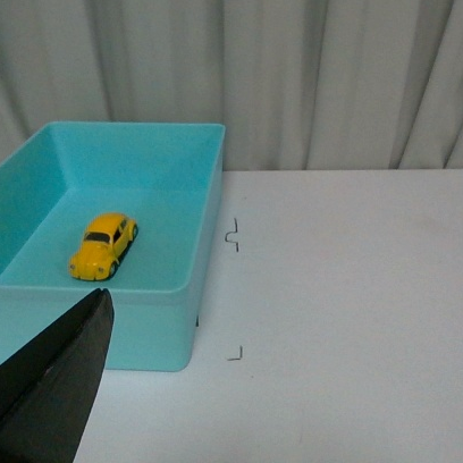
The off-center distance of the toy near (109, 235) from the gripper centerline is 0.149 m left.
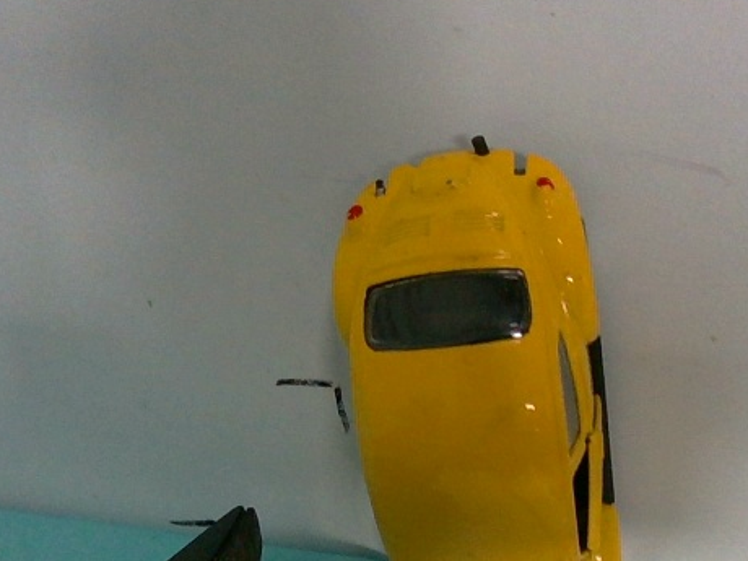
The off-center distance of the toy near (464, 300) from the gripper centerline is 0.007 m left.
